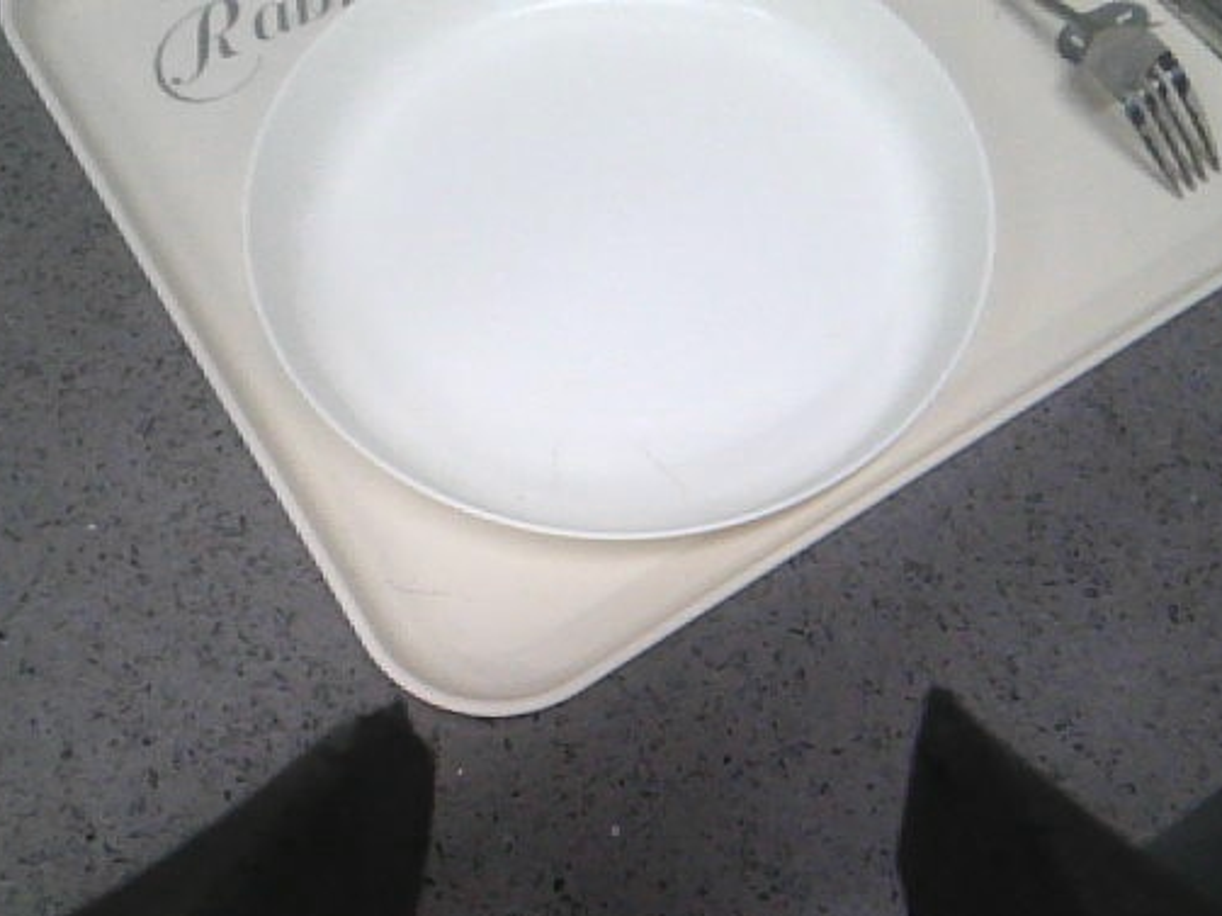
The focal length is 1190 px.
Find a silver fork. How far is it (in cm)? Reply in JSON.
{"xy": [1111, 42], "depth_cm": 32.8}
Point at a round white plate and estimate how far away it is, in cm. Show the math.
Position in the image: (620, 268)
Endpoints: (249, 268), (987, 268)
Span in pixels = 987 − 249 = 738 px
Physical span ≈ 18.2 cm
Depth = focal length × physical span / span in pixels = 1190 × 18.2 / 738 = 29.3 cm
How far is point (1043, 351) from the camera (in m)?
0.305
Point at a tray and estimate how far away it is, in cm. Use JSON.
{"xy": [484, 618], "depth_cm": 27.5}
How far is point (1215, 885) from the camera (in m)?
0.257
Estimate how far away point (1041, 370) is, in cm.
30.3
